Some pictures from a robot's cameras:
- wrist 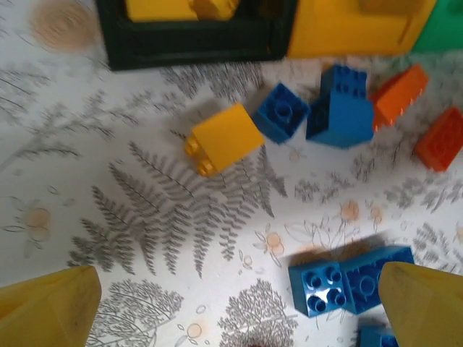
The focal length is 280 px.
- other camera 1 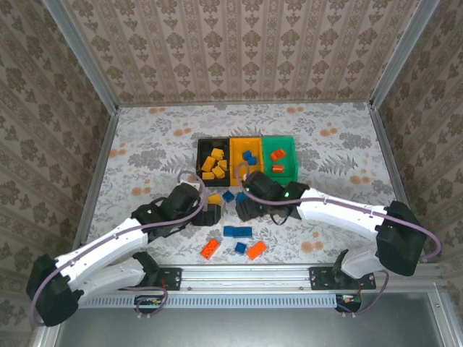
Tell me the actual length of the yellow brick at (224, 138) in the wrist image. around 4.7 cm
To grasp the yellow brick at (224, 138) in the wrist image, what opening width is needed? around 3.2 cm
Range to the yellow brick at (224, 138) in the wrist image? around 17.7 cm
